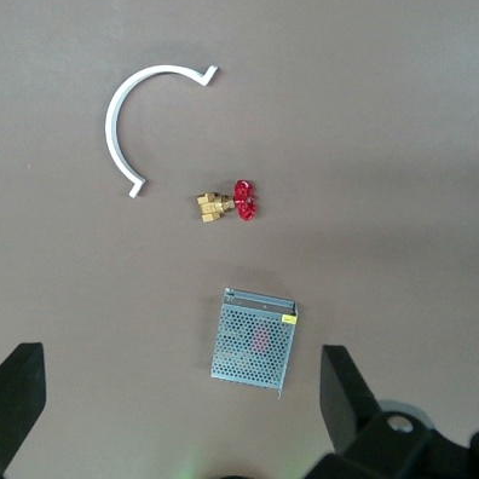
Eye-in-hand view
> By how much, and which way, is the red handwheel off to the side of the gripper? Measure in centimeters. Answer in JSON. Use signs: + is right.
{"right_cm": 5.1}
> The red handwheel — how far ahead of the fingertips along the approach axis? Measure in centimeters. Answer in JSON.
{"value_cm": 42.9}
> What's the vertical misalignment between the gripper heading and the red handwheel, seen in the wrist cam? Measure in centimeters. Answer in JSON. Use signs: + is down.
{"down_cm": -3.0}
